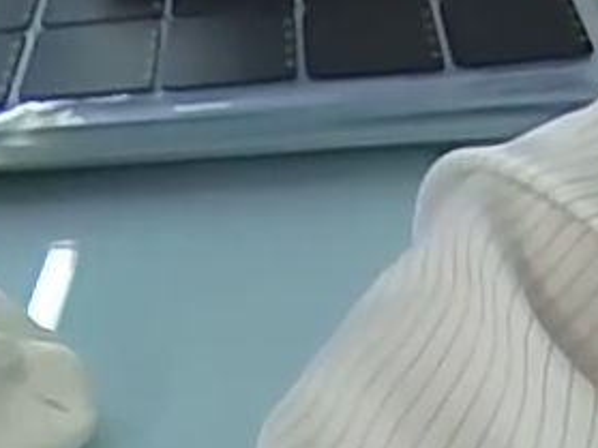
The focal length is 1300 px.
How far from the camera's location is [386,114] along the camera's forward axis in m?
0.455

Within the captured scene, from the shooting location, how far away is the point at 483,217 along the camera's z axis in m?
0.312

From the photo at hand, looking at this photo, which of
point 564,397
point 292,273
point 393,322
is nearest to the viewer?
point 564,397

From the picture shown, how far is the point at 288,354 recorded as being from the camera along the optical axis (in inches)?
20.58

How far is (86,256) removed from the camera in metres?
0.493

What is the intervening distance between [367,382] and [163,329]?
0.240 metres

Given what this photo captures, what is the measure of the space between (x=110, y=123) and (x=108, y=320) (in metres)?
0.091

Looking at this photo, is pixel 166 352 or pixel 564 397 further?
pixel 166 352

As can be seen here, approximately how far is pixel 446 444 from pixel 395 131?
0.207 meters

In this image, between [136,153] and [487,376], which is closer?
[487,376]

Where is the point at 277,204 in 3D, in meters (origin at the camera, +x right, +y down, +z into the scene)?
(-0.008, -0.007, 0.480)

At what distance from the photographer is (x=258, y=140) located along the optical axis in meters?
0.459

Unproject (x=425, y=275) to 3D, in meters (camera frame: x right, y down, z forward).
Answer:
(0.030, 0.012, 0.309)

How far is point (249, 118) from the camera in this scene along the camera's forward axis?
0.455 metres

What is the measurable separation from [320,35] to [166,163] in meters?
0.188

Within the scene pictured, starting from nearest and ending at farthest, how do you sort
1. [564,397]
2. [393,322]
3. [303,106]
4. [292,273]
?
[564,397] < [393,322] < [303,106] < [292,273]

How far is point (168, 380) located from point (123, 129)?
11.7 cm

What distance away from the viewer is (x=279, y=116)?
1.489 ft

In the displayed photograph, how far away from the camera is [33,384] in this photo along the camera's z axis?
351mm

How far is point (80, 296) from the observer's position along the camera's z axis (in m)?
0.505

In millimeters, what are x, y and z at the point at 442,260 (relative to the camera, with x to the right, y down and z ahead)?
(34, 9, 310)

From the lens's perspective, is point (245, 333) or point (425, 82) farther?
point (245, 333)

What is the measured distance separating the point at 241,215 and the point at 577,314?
0.682ft
